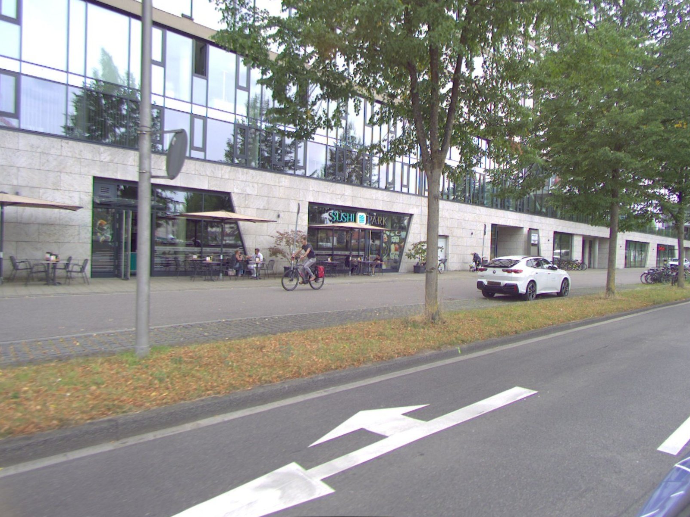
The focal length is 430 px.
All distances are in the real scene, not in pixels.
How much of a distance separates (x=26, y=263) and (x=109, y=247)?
3.03m

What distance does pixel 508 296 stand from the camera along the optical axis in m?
16.0

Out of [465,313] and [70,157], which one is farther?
[70,157]

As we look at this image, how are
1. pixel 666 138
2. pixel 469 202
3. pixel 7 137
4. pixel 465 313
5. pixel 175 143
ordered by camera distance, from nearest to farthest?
pixel 175 143 → pixel 465 313 → pixel 666 138 → pixel 7 137 → pixel 469 202

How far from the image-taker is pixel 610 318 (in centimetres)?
1062

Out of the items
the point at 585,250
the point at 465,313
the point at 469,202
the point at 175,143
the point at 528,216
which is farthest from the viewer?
the point at 585,250

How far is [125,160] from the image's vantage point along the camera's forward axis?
54.6 feet

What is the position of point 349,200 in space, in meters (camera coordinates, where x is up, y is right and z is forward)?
(3.14, 0.25, 24.06)

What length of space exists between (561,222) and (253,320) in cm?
3993

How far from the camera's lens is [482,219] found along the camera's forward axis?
107 ft

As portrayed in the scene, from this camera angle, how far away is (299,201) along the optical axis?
21.9m

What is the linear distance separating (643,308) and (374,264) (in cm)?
1320

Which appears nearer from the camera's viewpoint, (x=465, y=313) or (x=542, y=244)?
(x=465, y=313)

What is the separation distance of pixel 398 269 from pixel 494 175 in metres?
11.5

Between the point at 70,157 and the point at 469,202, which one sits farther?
the point at 469,202

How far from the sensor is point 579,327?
9.26 metres

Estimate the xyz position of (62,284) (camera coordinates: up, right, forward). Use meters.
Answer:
(-0.81, -9.11, 13.82)

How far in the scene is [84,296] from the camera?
11822mm

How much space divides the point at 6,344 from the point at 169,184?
12.1 m

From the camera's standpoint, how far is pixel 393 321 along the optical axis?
846 cm

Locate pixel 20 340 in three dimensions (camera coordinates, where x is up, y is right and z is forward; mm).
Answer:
(-1276, -5260, 6951)

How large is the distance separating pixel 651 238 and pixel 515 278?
58.7m

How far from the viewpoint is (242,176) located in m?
19.8
